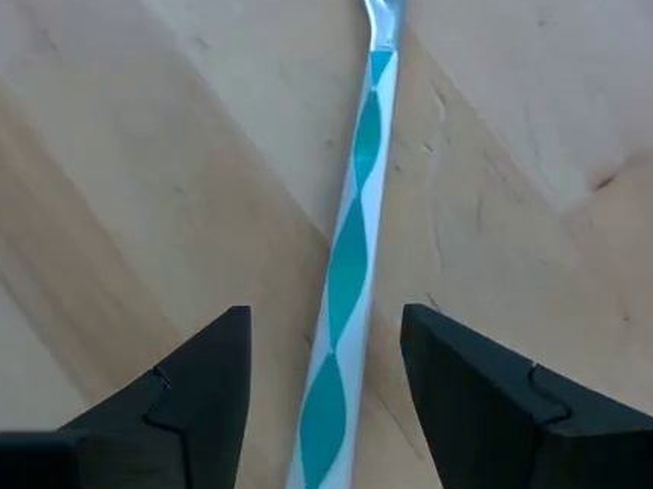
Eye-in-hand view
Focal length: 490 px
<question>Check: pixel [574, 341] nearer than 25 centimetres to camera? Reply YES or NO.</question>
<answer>YES</answer>
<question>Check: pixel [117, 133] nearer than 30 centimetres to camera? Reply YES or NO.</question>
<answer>YES</answer>
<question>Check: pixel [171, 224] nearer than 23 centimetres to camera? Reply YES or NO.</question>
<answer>YES</answer>
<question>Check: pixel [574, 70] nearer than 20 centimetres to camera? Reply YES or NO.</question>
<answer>YES</answer>
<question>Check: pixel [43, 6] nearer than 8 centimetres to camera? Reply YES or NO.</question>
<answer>NO</answer>
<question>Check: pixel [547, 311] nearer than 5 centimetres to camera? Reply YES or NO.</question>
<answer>NO</answer>
